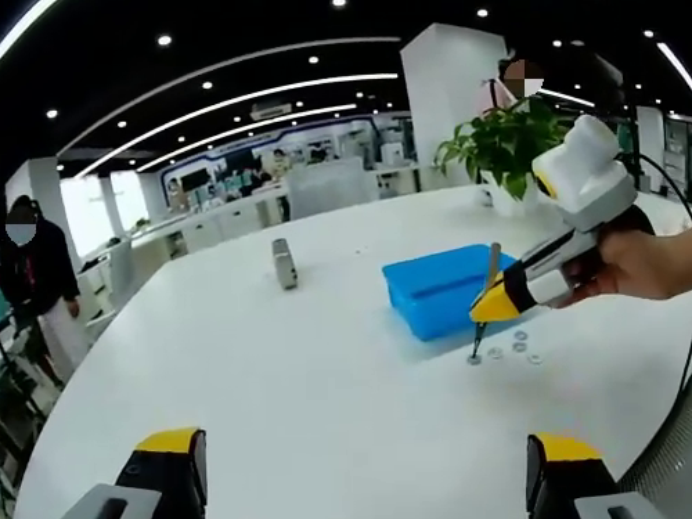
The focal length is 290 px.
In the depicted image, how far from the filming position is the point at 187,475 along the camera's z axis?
6.0 centimetres

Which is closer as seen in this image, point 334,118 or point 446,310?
point 446,310

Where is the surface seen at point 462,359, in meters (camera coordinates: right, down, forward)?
(0.121, 0.102, 0.271)

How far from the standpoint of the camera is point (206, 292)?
606mm

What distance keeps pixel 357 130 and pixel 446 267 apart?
553.2 cm

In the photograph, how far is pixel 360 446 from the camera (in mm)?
202

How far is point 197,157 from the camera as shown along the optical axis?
16.814ft

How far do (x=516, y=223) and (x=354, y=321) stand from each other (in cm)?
52.9

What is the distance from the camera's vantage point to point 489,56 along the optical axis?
2.53 meters

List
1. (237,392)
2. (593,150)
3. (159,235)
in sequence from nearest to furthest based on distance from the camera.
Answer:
1. (593,150)
2. (237,392)
3. (159,235)

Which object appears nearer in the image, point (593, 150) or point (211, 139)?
point (593, 150)

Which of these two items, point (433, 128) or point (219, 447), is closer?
point (219, 447)

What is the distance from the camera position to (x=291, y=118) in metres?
5.17

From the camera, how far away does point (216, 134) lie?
505.0 cm

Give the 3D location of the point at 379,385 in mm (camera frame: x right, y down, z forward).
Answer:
(32, 123, 264)

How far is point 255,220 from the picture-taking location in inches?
103.84

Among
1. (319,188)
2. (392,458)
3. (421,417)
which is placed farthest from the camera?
(319,188)

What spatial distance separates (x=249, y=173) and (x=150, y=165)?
2.37 metres

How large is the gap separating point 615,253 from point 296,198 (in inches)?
65.03

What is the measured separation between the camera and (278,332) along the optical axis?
393 millimetres

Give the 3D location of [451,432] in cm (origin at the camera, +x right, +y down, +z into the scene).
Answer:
(8.4, 13.8, 19.3)

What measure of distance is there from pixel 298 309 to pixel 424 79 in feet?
12.35

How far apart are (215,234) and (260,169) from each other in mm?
3083
